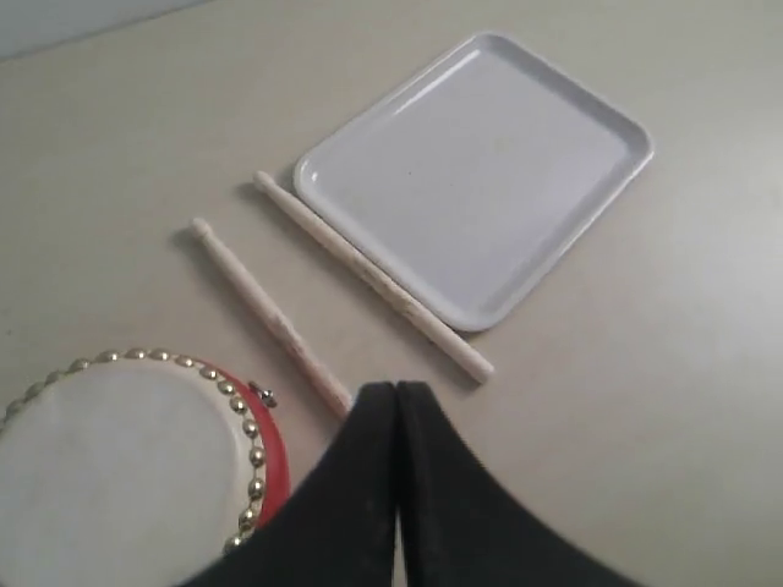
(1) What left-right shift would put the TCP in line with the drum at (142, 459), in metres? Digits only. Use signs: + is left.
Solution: 0.106
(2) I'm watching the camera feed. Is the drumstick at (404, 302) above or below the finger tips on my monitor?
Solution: above
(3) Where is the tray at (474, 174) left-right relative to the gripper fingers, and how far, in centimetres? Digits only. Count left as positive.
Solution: -6.6
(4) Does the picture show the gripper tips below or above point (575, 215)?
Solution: below
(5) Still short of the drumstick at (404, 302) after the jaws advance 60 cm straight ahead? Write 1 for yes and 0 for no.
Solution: 0
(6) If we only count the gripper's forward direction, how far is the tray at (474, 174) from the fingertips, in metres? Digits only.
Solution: 0.376
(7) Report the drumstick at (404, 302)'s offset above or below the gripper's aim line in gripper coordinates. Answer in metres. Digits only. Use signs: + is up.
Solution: -0.097
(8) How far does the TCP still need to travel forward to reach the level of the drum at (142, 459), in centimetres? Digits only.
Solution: 11.1
